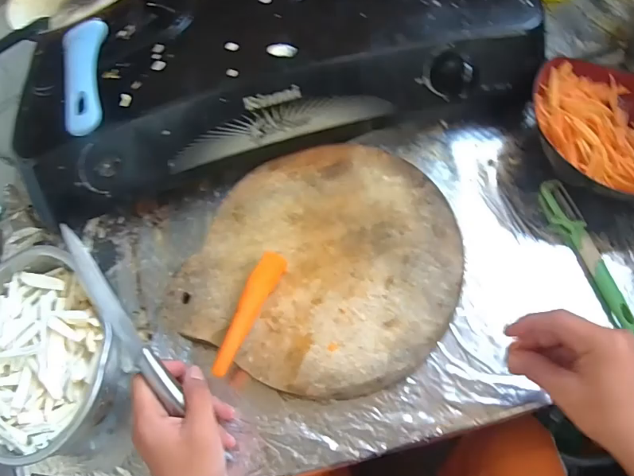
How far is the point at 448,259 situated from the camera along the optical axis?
41.3 centimetres

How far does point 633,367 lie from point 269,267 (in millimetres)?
298

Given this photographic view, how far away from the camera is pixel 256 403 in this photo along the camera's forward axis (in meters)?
0.399

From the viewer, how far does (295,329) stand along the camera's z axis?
0.406 meters

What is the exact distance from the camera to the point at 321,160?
477mm

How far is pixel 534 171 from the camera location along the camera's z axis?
18.94 inches

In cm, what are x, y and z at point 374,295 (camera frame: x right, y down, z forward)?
(4.8, 4.9, 40.8)

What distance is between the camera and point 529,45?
456mm

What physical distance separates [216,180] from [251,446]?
0.271 m

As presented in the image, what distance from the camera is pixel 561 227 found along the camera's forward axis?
1.427 feet

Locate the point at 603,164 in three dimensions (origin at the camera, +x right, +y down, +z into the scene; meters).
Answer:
(0.267, -0.079, 0.406)

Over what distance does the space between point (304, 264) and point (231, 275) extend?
67 mm

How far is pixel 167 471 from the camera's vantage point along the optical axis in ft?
1.048

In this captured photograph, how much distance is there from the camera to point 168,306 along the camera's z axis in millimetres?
443

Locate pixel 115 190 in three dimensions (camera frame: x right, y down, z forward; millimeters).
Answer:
(-210, -54, 471)
